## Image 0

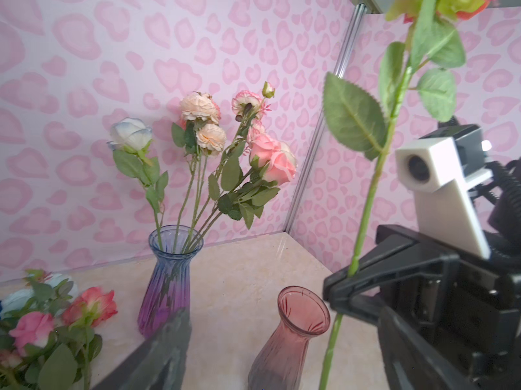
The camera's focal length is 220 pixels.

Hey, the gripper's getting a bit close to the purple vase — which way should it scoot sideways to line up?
Left
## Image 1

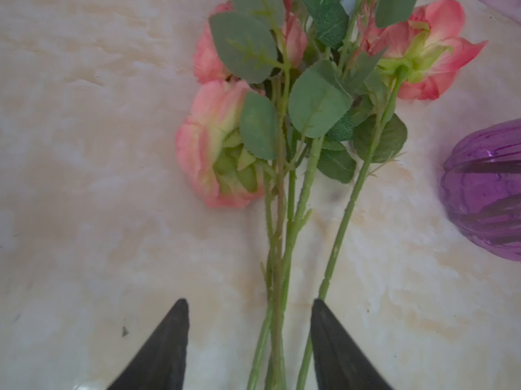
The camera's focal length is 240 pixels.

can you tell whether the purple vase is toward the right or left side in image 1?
Right
